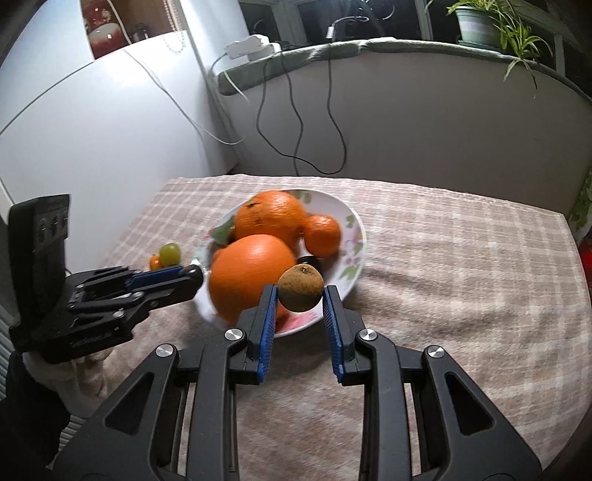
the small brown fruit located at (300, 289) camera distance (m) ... 0.113
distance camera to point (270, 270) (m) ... 0.150
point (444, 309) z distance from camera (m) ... 0.157
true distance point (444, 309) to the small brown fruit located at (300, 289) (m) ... 0.137
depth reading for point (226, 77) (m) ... 0.510
